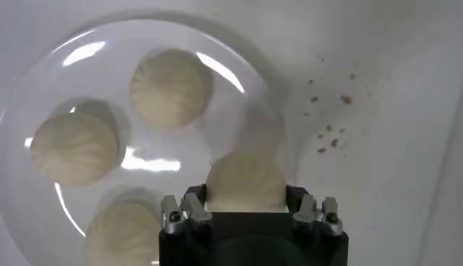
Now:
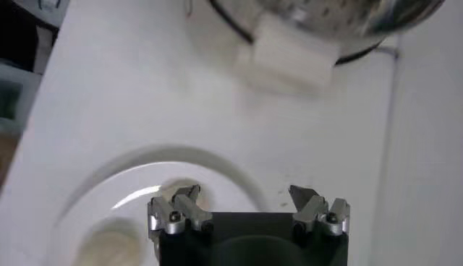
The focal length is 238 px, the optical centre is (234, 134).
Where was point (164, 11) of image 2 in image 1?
out of view
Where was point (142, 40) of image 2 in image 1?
out of view
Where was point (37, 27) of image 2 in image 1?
out of view
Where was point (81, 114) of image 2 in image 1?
out of view
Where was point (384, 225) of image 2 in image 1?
[427, 149]
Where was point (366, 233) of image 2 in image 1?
[400, 156]
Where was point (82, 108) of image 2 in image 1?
out of view
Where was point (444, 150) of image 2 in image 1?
out of view
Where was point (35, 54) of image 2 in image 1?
out of view
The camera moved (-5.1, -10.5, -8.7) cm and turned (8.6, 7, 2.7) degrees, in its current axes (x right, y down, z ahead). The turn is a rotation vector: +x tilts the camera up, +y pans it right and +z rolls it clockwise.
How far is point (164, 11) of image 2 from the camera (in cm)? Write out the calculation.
In image 1: out of view, so can't triangulate
Estimated depth ≈ 37.6 cm
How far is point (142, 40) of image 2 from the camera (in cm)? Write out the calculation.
In image 1: out of view, so can't triangulate
Estimated depth ≈ 36.5 cm
